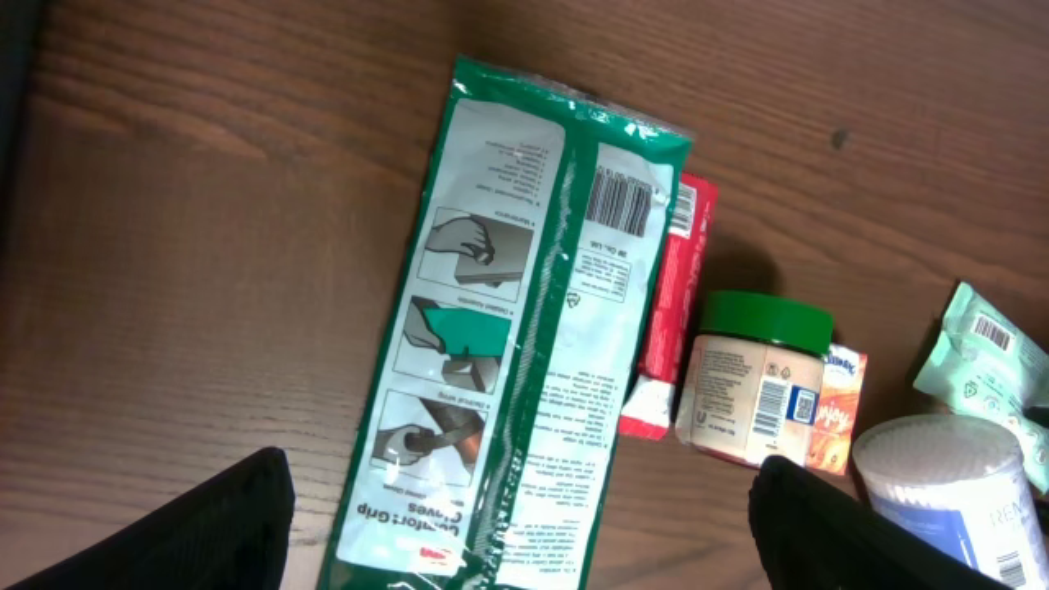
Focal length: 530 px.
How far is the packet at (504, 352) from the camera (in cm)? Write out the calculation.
Physical size ~ 13.0 cm
Endpoints: (390, 322), (626, 385)
Size in pixels = sqrt((626 - 390)**2 + (385 - 322)**2) = 244 px
Distance from the camera = focal length * physical size / size in pixels = 530 * 13.0 / 244 = 28.2 cm
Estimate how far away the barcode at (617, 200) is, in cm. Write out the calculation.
Physical size ~ 3.4 cm
Endpoints: (592, 192), (648, 211)
Size in pixels = sqrt((648 - 592)**2 + (211 - 192)**2) = 59 px
Distance from the camera = focal length * physical size / size in pixels = 530 * 3.4 / 59 = 30.5 cm
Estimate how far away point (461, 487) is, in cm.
26.2
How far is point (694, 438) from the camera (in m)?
0.27
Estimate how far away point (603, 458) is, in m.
0.29
